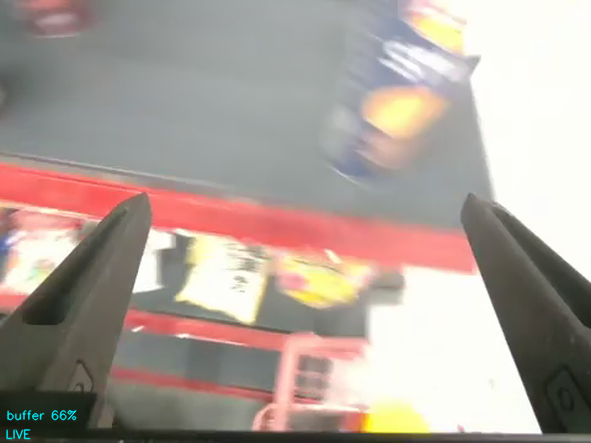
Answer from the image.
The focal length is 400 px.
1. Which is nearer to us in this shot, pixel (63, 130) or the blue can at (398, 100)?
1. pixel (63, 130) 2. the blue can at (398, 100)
2. the blue can at (398, 100)
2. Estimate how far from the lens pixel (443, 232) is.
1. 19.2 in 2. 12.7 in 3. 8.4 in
2. 12.7 in
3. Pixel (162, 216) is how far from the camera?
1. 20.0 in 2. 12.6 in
2. 12.6 in
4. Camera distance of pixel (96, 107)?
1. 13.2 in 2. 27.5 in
1. 13.2 in
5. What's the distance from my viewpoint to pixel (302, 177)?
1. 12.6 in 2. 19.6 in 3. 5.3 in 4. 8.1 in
1. 12.6 in
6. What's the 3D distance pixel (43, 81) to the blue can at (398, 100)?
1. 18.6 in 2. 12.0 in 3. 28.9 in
2. 12.0 in
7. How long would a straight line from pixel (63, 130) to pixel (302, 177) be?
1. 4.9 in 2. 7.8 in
2. 7.8 in
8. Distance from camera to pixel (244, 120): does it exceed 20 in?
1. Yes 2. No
2. No
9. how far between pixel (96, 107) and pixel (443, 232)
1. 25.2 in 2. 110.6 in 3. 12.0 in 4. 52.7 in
3. 12.0 in
